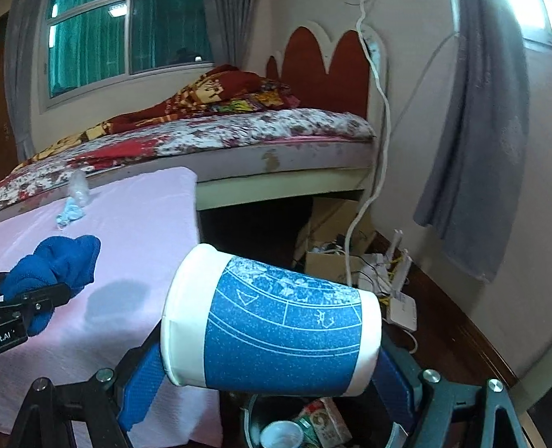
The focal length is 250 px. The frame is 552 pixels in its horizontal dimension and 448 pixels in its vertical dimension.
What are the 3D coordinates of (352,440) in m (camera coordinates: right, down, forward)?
(0.159, 0.416, 0.343)

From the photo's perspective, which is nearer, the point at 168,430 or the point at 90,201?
the point at 168,430

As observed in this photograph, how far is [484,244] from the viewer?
43.3cm

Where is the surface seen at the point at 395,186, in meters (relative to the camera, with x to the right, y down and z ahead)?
(0.481, -0.160, 0.936)

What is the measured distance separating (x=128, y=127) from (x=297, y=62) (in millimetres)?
1105

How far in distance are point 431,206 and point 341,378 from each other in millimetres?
665

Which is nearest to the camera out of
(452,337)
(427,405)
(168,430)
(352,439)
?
(427,405)

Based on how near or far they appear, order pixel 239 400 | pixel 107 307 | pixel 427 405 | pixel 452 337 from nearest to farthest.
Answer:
pixel 427 405 < pixel 107 307 < pixel 239 400 < pixel 452 337

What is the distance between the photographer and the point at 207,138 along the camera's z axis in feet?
2.41

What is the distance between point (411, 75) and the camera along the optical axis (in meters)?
0.71

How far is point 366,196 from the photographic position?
3.465 ft

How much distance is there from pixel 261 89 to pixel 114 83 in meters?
1.32

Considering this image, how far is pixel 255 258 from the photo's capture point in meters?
1.03

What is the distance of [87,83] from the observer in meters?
1.50

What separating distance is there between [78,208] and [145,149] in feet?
1.02

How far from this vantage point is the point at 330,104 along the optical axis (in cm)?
115.3

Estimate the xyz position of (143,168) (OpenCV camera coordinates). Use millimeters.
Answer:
(-394, -178, 677)

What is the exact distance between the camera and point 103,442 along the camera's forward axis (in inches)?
1.37

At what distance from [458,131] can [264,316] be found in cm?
66.6

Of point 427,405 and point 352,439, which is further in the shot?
point 352,439

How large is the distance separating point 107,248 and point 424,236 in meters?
0.95

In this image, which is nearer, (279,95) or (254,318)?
(254,318)

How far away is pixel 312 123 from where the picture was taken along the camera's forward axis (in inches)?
33.53
